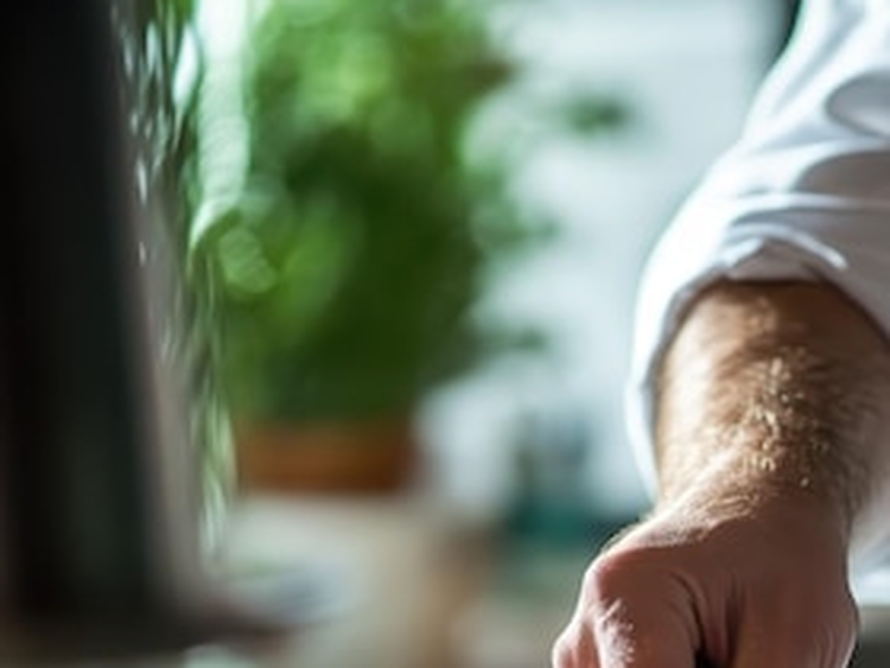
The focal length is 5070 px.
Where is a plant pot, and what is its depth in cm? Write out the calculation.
Position in the image: (328, 456)
Endpoints: (236, 459), (417, 456)
Span in pixels = √((417 - 236)² + (459 - 456)²) = 181 px
Real span ≈ 15.5 cm
Depth = focal length · real span / span in pixels = 5070 · 15.5 / 181 = 434.2 cm
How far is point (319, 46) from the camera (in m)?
4.312
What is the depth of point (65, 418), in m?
1.733
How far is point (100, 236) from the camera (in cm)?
174.3
